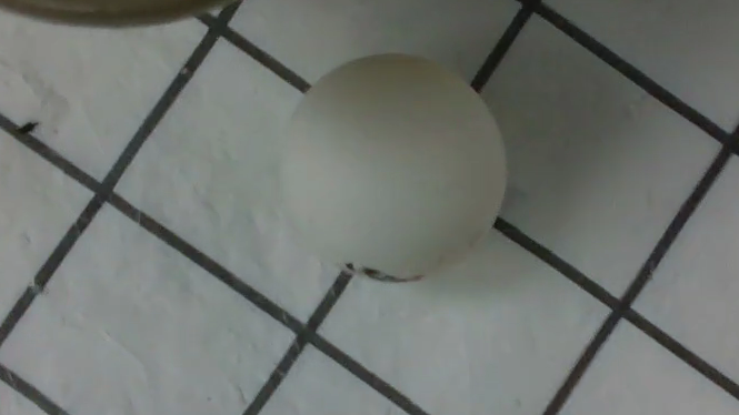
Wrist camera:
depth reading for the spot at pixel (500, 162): 172 mm
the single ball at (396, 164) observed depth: 165 mm
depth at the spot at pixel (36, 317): 195 mm
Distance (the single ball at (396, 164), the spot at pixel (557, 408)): 64 mm
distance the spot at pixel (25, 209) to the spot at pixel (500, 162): 92 mm
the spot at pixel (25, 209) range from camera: 197 mm
